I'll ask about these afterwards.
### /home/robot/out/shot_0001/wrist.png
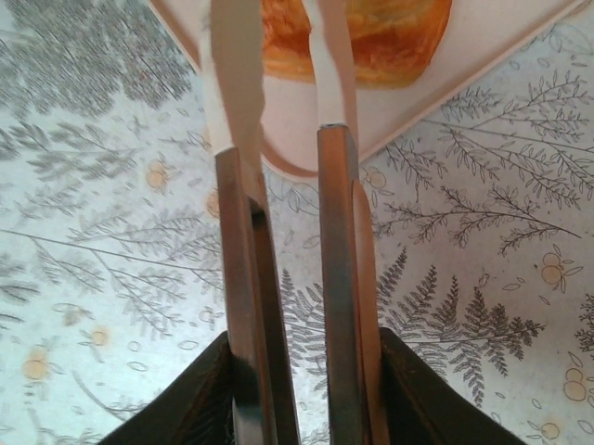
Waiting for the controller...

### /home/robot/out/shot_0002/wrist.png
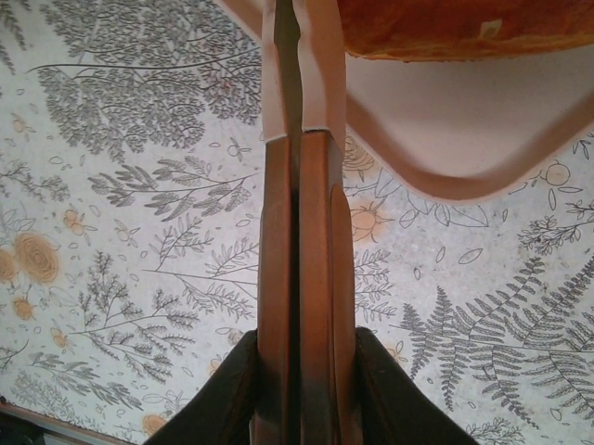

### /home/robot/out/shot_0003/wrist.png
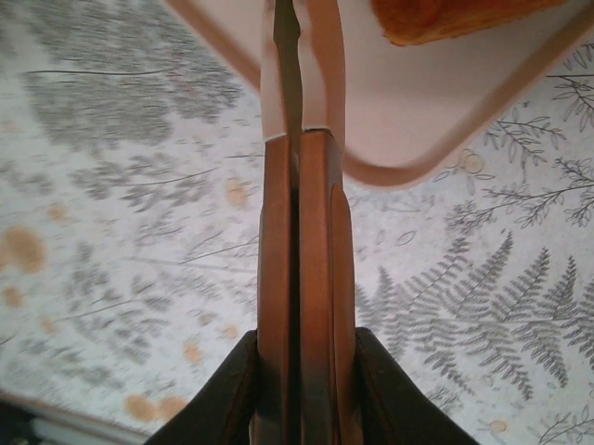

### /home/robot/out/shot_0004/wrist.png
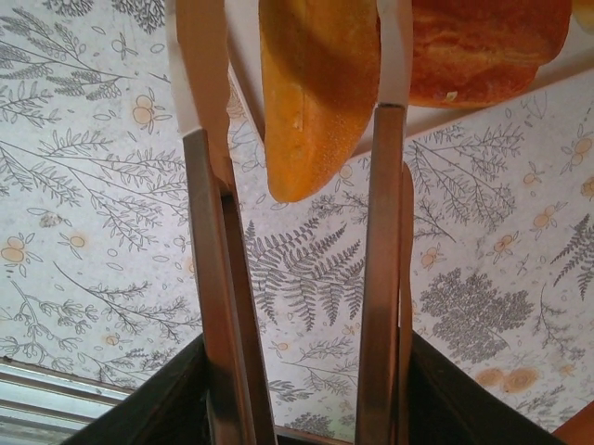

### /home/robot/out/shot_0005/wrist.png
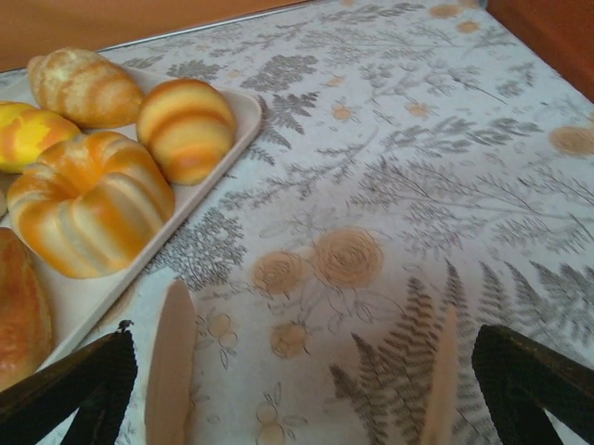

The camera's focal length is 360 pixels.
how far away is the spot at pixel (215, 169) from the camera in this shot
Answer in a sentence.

It's roughly 242 mm from the lens.

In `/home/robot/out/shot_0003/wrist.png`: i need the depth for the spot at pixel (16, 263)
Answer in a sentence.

I'd estimate 287 mm.

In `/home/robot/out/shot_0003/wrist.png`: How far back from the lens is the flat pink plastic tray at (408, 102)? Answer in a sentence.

That's 171 mm.

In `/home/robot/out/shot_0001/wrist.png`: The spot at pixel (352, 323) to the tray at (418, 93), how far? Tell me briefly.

About 165 mm apart.

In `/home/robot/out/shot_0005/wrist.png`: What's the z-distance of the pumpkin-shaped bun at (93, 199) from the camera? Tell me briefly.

Approximately 192 mm.

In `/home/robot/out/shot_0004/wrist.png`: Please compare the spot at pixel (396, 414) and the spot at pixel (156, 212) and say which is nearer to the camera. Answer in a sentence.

I'd say the spot at pixel (396, 414).

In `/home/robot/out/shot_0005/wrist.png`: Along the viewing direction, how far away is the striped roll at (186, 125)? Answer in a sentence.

It's roughly 232 mm from the lens.

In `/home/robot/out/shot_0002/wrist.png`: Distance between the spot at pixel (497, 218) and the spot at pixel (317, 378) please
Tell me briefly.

Approximately 131 mm.

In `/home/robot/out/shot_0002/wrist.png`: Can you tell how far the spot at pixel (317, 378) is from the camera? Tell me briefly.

Roughly 71 mm.

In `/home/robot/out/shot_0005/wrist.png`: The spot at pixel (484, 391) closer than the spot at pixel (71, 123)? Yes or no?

yes

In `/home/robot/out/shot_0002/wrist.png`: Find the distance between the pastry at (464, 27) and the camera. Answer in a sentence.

It's 123 mm away.

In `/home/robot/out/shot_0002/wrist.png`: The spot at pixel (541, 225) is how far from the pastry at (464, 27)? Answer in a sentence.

The distance is about 92 mm.

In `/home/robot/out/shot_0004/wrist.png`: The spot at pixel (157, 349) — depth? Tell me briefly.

290 mm or so.

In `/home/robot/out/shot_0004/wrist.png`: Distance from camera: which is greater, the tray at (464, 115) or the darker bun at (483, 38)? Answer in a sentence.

The tray is the more distant one.

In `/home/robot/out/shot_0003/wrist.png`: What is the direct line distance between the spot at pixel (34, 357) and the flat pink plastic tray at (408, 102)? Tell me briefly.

roughly 369 mm

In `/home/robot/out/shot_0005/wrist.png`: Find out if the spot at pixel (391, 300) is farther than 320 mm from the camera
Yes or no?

no

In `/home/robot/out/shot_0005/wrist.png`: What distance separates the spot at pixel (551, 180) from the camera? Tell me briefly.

Estimated at 222 mm.

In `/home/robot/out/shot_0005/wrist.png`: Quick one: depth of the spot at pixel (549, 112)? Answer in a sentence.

It's 257 mm away.

